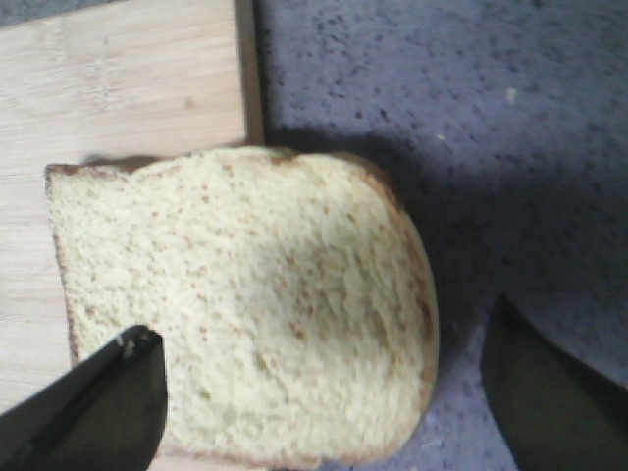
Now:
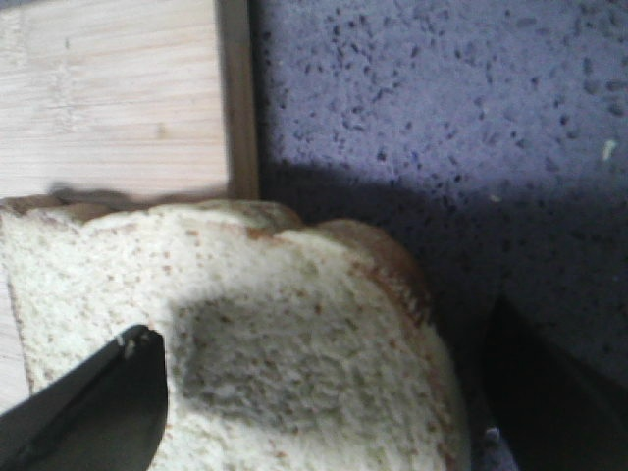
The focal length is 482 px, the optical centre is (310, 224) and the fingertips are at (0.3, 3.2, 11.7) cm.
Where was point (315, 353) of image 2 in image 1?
[325, 245]
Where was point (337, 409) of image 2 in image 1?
[342, 286]
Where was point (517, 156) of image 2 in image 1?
[454, 106]
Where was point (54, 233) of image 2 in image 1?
[103, 183]
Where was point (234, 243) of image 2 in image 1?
[260, 170]
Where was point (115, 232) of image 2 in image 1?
[160, 175]
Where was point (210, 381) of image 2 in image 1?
[241, 284]
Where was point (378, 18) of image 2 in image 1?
[351, 16]
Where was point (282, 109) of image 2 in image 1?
[280, 86]
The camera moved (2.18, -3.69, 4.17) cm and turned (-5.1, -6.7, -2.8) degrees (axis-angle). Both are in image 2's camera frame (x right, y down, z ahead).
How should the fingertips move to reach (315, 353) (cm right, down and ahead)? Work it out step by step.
Same point in image 1: (325, 245)
Lens distortion: small
Corrected for the turn = (325, 245) rotated by (5.1, 6.7, 2.8) degrees = (382, 204)
Shift in y = 204 - 353 = -149 px
Pixels from centre = 204 - 224 = -20 px
Depth = (focal length * move down - pixels from centre * move ahead) / shift = (482 * (-3.69) - (-20) * 4.17) / (-149) = (-1778.58 - (-83.4)) / (-149) = -1695.18 / (-149) = 11.4 cm
Right of the camera = (x - centre x) * depth / focal length = (315 - 310) * 11.4 / 482 = 0.1 cm
Down from the camera = (y - centre y) * depth / focal length = (353 - 224) * 11.4 / 482 = 3.1 cm
From the fingertips = (right, down, depth) - fingertips = (0.1, 3.1, 11.4) - (0.3, 3.2, 11.7) = (-0.2, -0.1, -0.3) cm
Between the fingers? yes
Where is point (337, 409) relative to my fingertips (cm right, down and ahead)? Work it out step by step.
Same point in image 1: (342, 286)
Lens distortion: small
Corrected for the turn = (342, 286) rotated by (5.1, 6.7, 2.8) degrees = (397, 246)
Shift in y = 246 - 409 = -163 px
Pixels from centre = 246 - 224 = 22 px
Depth = (focal length * move down - pixels from centre * move ahead) / shift = (482 * (-3.69) - 22 * 4.17) / (-163) = (-1778.58 - 91.74) / (-163) = -1870.32 / (-163) = 11.5 cm
Right of the camera = (x - centre x) * depth / focal length = (337 - 310) * 11.5 / 482 = 0.6 cm
Down from the camera = (y - centre y) * depth / focal length = (409 - 224) * 11.5 / 482 = 4.4 cm
From the fingertips = (right, down, depth) - fingertips = (0.6, 4.4, 11.5) - (0.3, 3.2, 11.7) = (0.3, 1.2, -0.2) cm
Between the fingers? maybe
